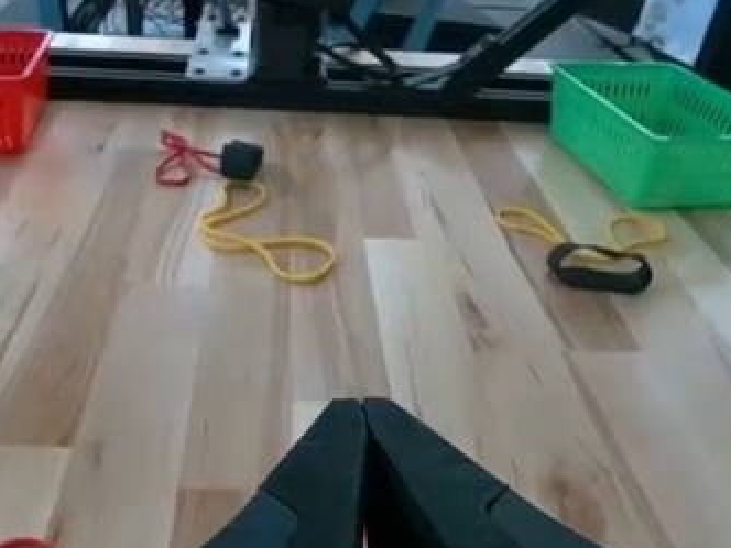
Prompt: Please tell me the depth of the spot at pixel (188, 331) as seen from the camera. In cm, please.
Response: 34.0 centimeters.

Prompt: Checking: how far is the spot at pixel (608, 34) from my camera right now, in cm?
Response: 365.5 centimeters.

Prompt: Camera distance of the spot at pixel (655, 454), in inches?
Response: 12.1 inches.

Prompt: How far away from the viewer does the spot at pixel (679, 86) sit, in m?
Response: 0.596 meters.

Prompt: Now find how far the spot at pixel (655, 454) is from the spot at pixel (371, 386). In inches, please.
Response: 4.8 inches.

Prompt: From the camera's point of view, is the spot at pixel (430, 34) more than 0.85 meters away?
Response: Yes.

